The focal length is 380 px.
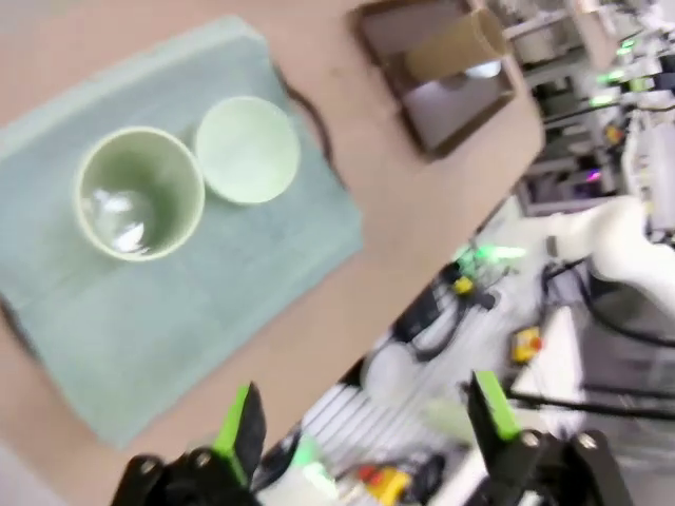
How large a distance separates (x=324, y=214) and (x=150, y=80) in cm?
26.0

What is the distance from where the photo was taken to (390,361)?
69.7cm

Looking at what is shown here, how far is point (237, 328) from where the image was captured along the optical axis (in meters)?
0.403

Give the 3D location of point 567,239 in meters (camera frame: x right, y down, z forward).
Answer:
(0.539, -0.043, 0.783)

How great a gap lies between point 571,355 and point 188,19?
1426 mm

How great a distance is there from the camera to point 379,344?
0.735 metres

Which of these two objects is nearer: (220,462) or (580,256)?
(220,462)

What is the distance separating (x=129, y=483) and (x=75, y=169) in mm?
352

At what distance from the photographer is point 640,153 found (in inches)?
68.34

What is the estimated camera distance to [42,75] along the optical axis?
0.960 ft

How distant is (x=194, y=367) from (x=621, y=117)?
2.689 meters

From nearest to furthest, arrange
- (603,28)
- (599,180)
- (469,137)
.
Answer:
(469,137)
(603,28)
(599,180)

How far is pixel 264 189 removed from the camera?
0.391 metres

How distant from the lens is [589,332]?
309.1 centimetres

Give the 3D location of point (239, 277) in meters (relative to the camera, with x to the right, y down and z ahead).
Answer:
(-0.108, 0.022, 0.422)

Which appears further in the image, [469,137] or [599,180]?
[599,180]

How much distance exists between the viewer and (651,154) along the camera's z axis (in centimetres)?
163.7

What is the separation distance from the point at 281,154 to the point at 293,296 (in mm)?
171

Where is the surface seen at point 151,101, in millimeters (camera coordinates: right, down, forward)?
(-198, -168, 356)

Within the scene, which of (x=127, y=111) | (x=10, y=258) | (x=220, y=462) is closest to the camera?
(x=220, y=462)

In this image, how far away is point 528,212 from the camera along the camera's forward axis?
2.542m

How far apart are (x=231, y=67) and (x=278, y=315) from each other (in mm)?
303

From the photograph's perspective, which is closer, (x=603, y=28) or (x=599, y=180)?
(x=603, y=28)
